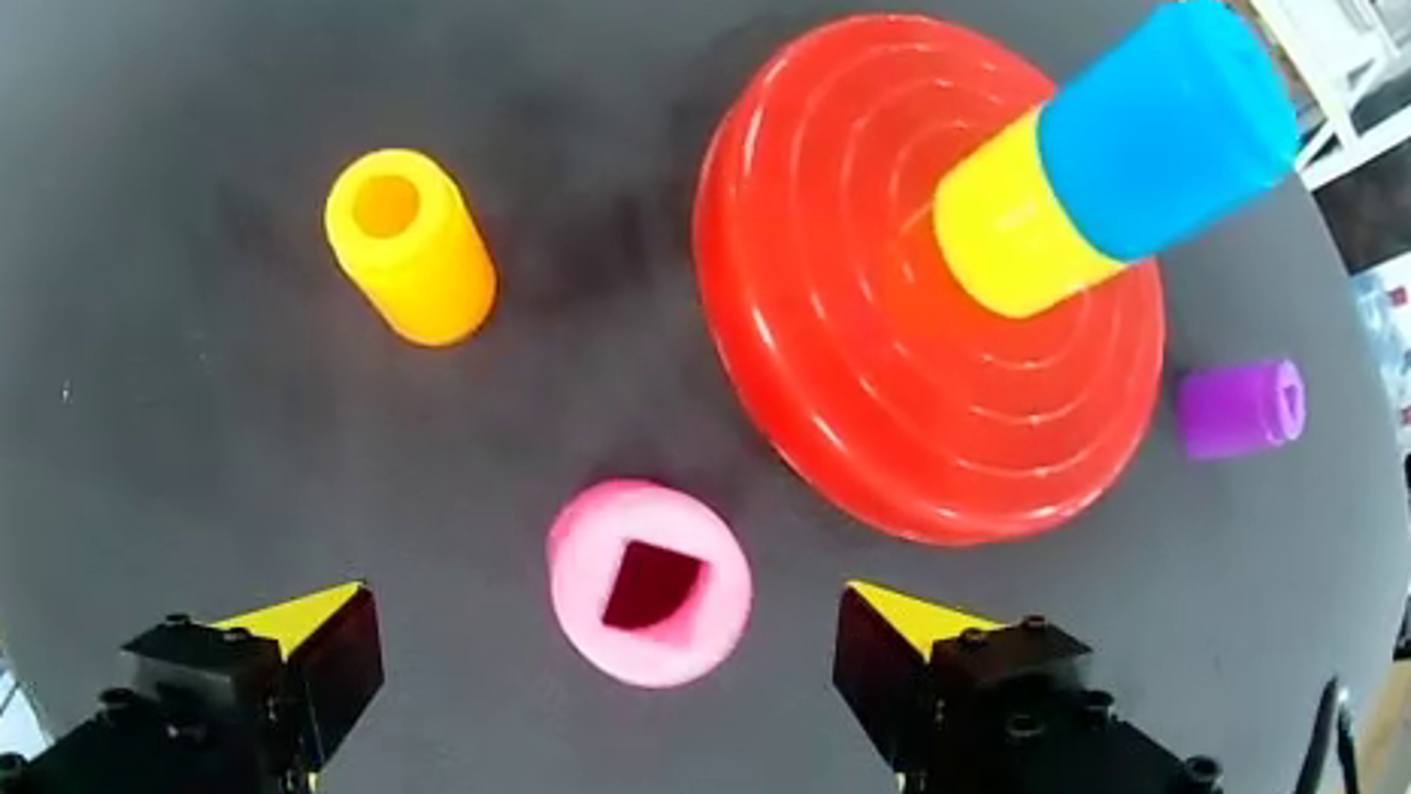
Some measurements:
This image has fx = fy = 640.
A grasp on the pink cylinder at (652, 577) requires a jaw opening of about 3 centimetres.
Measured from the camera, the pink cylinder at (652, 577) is 11 centimetres away.
